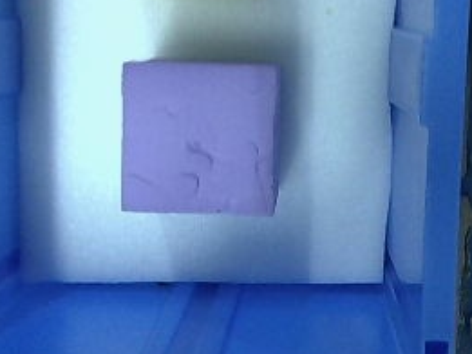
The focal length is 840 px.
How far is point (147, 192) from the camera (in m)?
0.330
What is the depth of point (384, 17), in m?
0.380
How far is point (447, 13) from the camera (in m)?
0.277
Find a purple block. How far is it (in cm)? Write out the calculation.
Location: (198, 154)
Edge pixels: (124, 135), (276, 138)
Size in the image = √((276 - 124)² + (138 - 135)²) = 152 px
True size ≈ 5.9 cm
Depth = focal length × true size / size in the image = 840 × 5.9 / 152 = 32.6 cm
